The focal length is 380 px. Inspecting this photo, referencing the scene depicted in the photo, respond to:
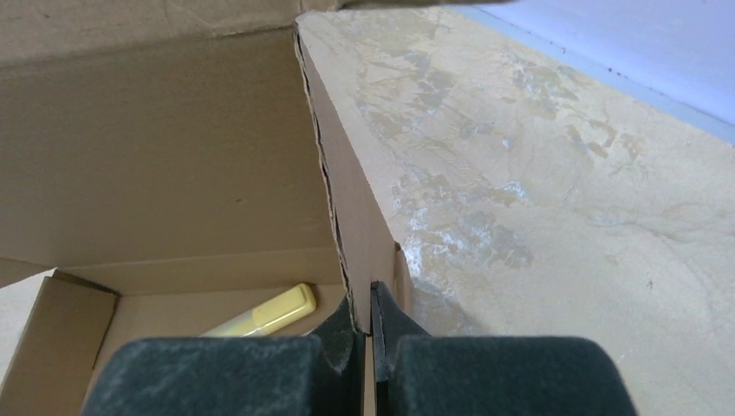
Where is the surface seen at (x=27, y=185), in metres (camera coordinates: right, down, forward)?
(-0.135, -0.011, 0.145)

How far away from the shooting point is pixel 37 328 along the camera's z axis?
255 millimetres

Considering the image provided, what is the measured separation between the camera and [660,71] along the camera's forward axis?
0.334 m

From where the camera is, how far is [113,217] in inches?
6.80

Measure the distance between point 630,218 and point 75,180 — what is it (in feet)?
1.111

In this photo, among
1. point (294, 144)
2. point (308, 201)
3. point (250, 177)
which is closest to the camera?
point (294, 144)

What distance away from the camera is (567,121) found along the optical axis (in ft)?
1.082

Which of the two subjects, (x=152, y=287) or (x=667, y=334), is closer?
(x=667, y=334)

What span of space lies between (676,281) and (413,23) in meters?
0.345

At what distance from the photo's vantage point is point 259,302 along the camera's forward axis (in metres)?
0.292

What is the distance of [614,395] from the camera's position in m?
0.031

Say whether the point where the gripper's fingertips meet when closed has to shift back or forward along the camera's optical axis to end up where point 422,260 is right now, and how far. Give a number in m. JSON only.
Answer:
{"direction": "forward", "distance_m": 0.147}

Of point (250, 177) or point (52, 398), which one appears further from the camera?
point (52, 398)

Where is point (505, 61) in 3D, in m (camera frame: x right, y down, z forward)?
(0.130, -0.150, 0.371)

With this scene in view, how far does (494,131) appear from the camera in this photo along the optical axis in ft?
1.106

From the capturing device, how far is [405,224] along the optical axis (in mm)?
311

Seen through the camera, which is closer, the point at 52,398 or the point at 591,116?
the point at 52,398

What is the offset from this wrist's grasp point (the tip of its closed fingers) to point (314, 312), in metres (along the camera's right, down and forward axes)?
(-0.043, 0.047, 0.130)

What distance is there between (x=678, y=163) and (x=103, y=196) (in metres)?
0.383

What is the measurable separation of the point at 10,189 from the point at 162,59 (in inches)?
4.71

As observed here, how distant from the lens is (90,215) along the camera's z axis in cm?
17.1

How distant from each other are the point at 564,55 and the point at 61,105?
1.310ft

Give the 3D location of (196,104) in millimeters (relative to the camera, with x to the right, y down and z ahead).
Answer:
(-47, -28, 98)

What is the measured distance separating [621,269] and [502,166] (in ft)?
0.386

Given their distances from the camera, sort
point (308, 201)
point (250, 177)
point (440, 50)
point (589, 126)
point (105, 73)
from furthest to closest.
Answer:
point (440, 50), point (589, 126), point (308, 201), point (250, 177), point (105, 73)

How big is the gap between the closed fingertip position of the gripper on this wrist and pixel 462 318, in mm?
148

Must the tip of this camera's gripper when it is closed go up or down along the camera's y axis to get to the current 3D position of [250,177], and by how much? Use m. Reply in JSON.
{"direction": "up", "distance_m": 0.039}
